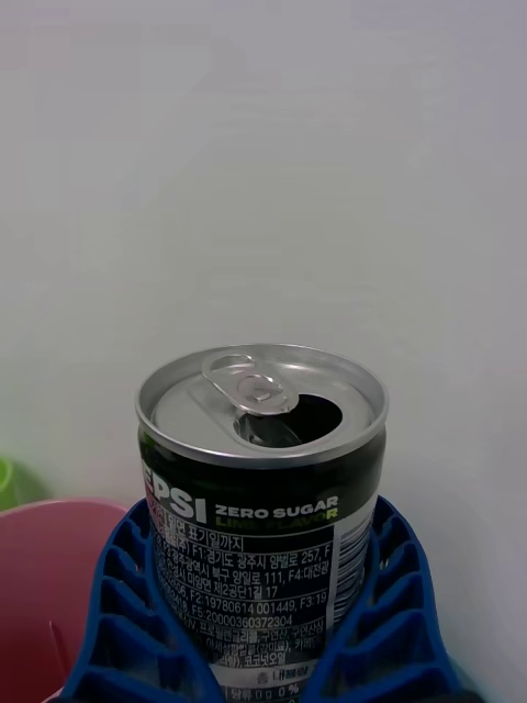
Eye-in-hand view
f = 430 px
From the camera's viewpoint, is point (74, 25) closer in than point (269, 40)?
A: No B: Yes
A
Compute the norm of the vector from point (74, 25) to point (306, 48).
A: 5.3 inches B: 3.2 inches
A
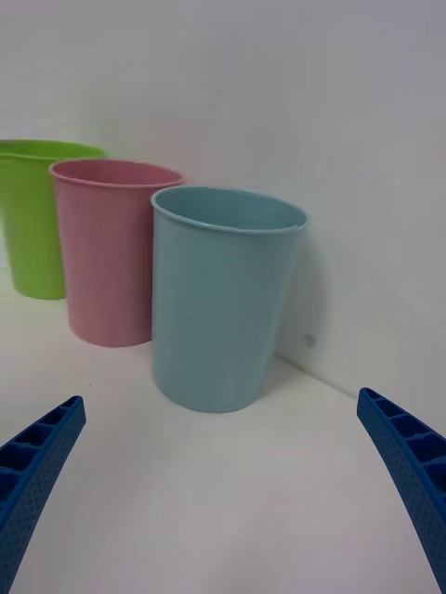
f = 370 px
From the camera's viewpoint, is point (68, 185) closer in than point (18, 248)?
A: No B: Yes
B
Compute the norm of the vector from point (68, 185) to point (294, 84).
A: 30.7 inches B: 10.8 inches C: 18.2 inches D: 51.8 inches
B
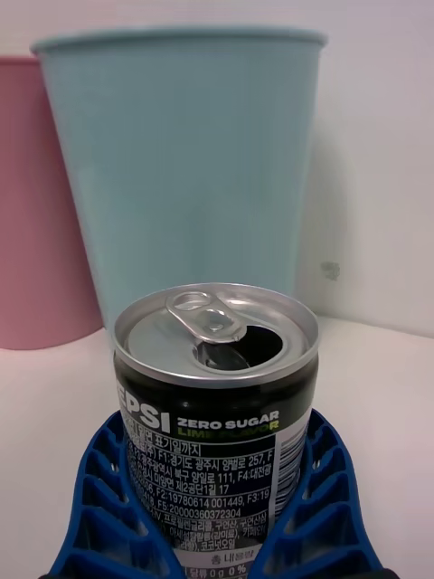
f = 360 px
From the camera's viewpoint, is point (367, 319) closer in than point (381, 155)?
A: No B: Yes
A
Compute the norm of the vector from point (381, 155) to point (43, 297).
A: 5.9 inches B: 11.5 inches
B
